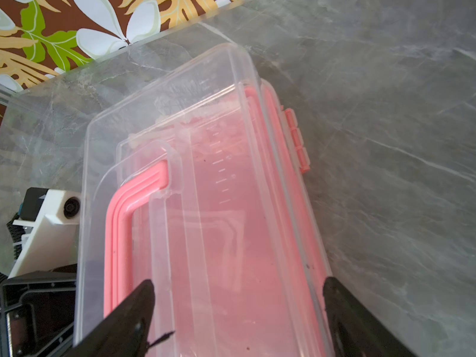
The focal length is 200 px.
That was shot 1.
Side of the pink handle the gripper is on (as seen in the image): right
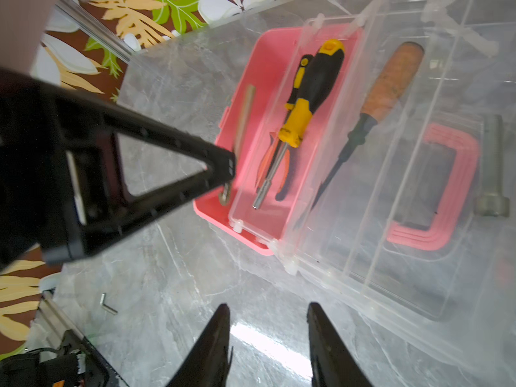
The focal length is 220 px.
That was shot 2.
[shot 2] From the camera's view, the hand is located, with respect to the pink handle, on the left.
